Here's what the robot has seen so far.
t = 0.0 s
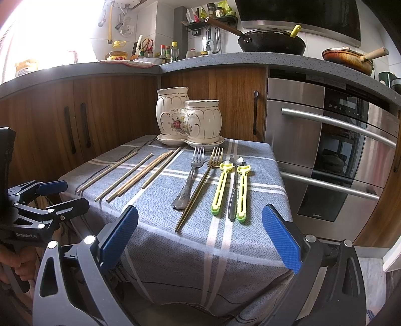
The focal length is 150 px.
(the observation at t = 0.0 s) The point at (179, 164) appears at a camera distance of 30.4 centimeters.
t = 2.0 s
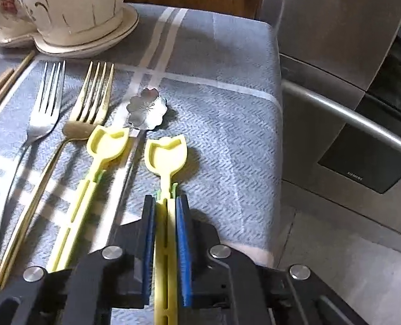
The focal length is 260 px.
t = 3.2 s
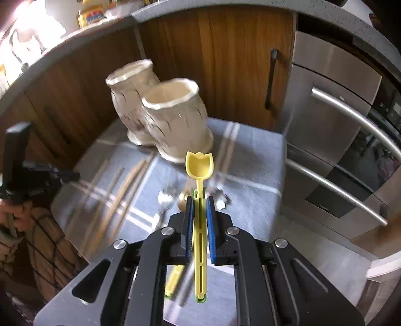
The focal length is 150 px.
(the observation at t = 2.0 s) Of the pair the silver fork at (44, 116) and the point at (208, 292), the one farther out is the silver fork at (44, 116).
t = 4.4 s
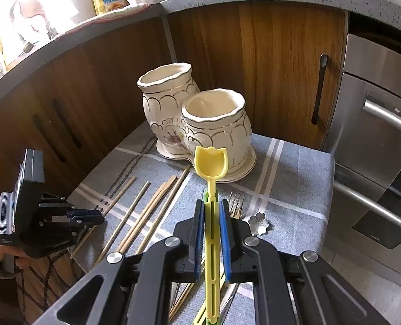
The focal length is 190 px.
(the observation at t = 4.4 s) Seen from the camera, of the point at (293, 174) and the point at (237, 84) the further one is the point at (237, 84).
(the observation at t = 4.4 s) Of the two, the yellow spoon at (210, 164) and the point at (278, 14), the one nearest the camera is the yellow spoon at (210, 164).
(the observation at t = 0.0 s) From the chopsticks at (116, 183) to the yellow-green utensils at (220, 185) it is 16.8 centimeters.
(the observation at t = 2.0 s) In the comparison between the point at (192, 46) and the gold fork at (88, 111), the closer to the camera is the gold fork at (88, 111).
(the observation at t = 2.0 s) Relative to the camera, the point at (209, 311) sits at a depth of 10.5 centimeters.
